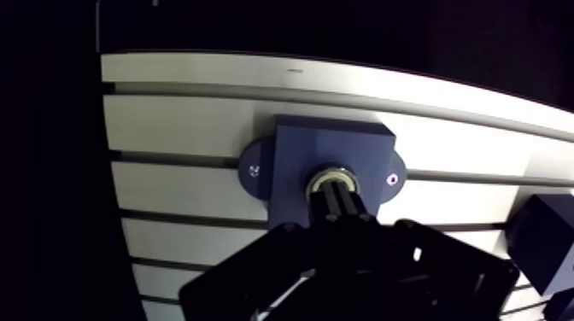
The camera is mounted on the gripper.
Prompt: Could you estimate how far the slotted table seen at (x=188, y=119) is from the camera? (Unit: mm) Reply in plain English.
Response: The slotted table seen at (x=188, y=119) has a depth from the camera of 211 millimetres.

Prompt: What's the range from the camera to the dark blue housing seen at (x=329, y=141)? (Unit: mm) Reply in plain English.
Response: The depth of the dark blue housing seen at (x=329, y=141) is 194 millimetres.

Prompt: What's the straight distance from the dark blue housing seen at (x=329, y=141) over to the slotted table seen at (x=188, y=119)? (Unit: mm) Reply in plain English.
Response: The actual distance between the dark blue housing seen at (x=329, y=141) and the slotted table seen at (x=188, y=119) is close to 92 millimetres.

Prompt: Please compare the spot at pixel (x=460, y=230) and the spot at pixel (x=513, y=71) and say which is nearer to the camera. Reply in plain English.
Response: When the spot at pixel (x=460, y=230) and the spot at pixel (x=513, y=71) are compared by distance to the camera, the closer is the spot at pixel (x=513, y=71).

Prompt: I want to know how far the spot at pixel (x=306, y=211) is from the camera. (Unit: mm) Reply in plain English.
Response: As far as I can tell, the spot at pixel (x=306, y=211) is 211 millimetres from the camera.

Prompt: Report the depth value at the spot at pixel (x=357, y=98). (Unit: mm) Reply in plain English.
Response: From the lens, the spot at pixel (x=357, y=98) is about 212 millimetres away.

